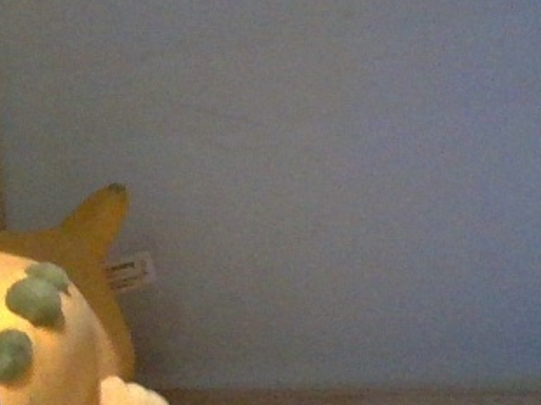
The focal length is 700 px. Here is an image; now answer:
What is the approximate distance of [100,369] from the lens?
0.340 meters

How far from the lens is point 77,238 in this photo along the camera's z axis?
421 millimetres

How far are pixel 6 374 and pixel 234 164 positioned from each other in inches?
10.19

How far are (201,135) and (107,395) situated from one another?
0.652ft

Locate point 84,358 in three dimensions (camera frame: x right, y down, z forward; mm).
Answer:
(-82, 69, 300)

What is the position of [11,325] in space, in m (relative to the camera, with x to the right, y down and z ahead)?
(-0.100, 0.048, 0.260)

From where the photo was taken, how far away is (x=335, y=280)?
473 mm

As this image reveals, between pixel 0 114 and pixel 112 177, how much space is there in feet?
0.315

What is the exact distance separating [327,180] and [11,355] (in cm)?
26.7

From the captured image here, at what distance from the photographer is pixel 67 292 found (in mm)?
296

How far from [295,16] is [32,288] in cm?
26.7

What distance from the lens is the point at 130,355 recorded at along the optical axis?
1.302ft

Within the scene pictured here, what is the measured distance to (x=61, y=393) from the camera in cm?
27.2

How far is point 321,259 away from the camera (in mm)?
473

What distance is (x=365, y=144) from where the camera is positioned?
46.0 centimetres

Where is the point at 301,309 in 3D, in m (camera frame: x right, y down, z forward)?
(0.020, 0.074, 0.479)

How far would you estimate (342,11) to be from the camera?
17.80 inches
